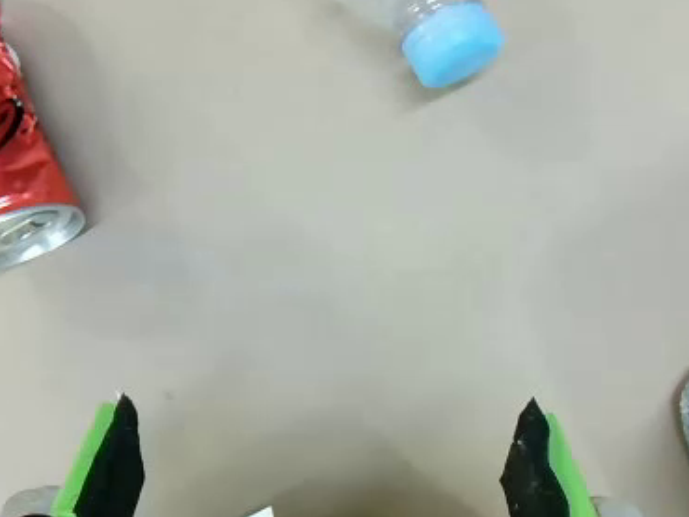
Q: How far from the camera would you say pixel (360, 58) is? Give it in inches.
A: approx. 9.8in
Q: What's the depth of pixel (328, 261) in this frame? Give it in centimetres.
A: approx. 24.3cm
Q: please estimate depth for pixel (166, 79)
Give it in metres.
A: approx. 0.253m
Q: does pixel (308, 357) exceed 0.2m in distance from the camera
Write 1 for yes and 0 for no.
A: 1
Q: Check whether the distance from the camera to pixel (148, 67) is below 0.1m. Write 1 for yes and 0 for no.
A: 0
